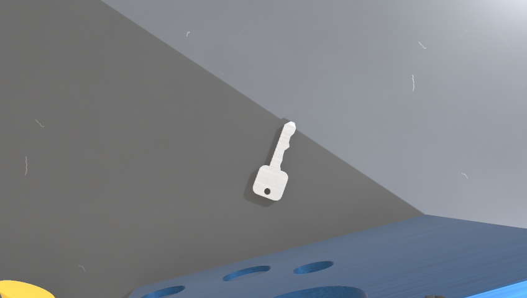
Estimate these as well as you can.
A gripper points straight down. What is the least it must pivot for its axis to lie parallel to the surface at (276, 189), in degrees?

90

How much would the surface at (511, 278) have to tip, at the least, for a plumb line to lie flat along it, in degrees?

0

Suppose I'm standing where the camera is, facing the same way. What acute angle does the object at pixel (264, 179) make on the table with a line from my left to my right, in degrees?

70

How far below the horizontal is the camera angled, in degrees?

82

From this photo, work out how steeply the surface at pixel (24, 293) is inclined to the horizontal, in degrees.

90

